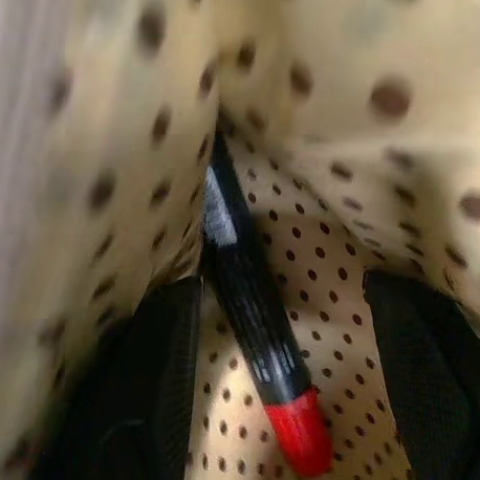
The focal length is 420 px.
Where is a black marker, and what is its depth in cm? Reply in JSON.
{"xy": [246, 315], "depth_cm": 11.7}
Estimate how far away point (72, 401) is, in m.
0.063
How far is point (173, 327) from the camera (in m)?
0.073
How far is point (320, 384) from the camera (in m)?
0.129
